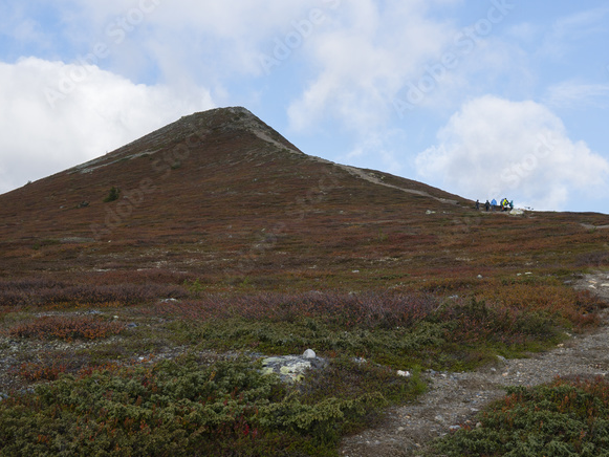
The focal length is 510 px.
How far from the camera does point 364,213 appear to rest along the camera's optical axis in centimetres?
5561

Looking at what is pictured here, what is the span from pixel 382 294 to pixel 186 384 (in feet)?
31.5

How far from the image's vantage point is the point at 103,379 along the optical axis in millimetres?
9228

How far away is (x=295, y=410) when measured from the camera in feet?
26.1

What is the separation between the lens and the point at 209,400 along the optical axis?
8.42 metres

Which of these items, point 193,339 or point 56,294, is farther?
point 56,294

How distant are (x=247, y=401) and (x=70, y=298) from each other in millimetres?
14274

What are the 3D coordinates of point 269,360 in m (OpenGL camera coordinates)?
(-0.65, -2.69, -10.65)

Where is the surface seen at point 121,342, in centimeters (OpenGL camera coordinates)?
(-434, -277, -1323)

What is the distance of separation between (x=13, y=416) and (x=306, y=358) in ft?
16.0

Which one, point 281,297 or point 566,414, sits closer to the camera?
point 566,414

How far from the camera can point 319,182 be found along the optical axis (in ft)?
241

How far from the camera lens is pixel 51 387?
355 inches

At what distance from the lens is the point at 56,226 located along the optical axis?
60.4 m

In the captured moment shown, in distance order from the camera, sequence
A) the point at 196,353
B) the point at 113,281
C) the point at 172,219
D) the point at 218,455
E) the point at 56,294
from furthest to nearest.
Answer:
the point at 172,219 → the point at 113,281 → the point at 56,294 → the point at 196,353 → the point at 218,455

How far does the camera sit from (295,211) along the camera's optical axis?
59069mm

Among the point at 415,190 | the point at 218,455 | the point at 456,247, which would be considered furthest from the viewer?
the point at 415,190

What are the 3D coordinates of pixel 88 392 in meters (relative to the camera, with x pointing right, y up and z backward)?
(-3.35, -2.61, -8.74)

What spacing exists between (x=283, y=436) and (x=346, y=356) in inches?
139

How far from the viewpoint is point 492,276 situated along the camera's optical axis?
72.4ft

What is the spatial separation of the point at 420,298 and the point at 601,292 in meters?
7.36

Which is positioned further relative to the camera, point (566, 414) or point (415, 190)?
point (415, 190)

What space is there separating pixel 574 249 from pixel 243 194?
47364mm
